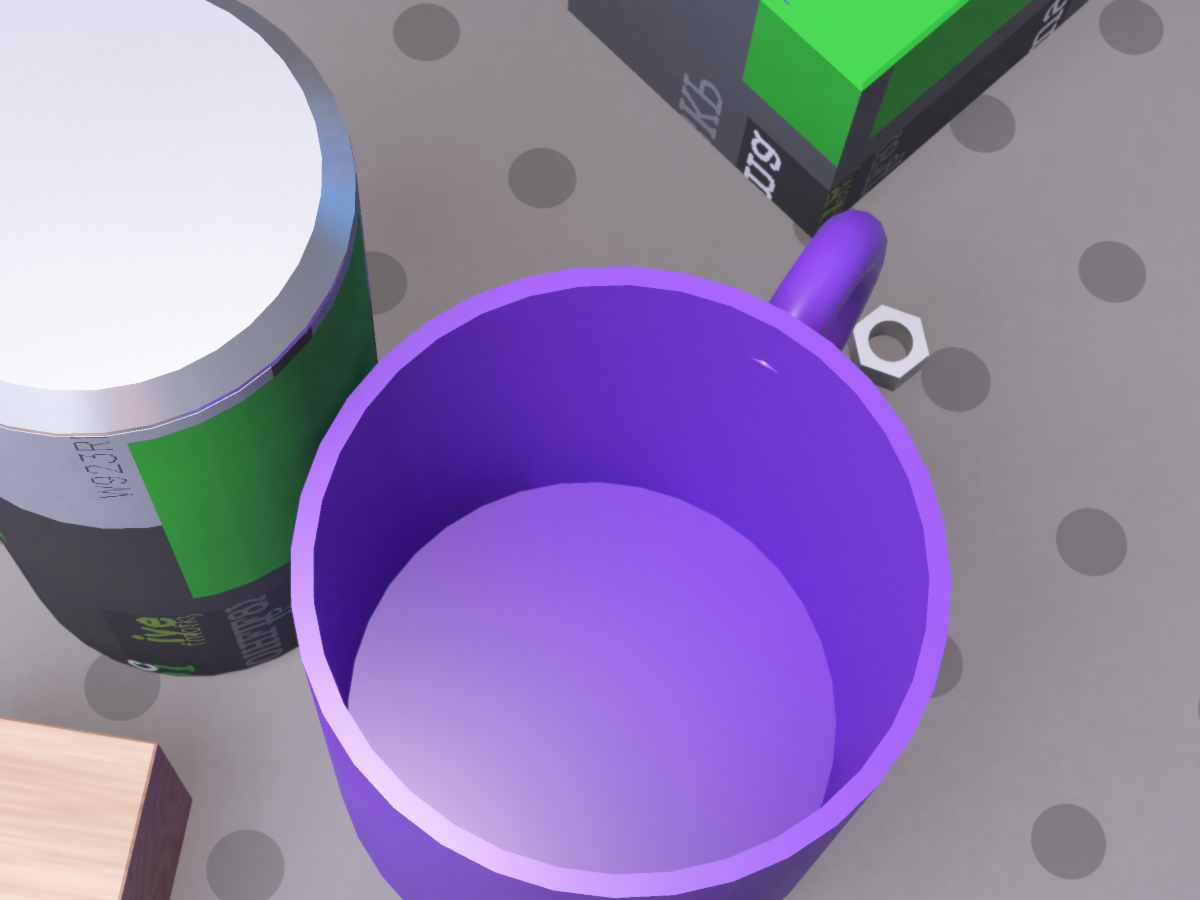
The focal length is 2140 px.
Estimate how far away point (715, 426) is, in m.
0.345
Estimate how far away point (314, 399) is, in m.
0.285
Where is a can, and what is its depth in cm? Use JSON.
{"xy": [169, 319], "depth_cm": 26.0}
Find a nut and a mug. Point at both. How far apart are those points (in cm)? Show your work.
Nut: at (897, 330), depth ≈ 39.6 cm
Mug: at (621, 585), depth ≈ 37.5 cm
Gap in the image plane ≈ 6.9 cm
Depth gap = 39.6 - 37.5 = 2.1 cm
Distance = √(gap in the image plane² + depth gap²) = √(6.9² + 2.1²) = 7.2 cm
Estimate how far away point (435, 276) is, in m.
0.399
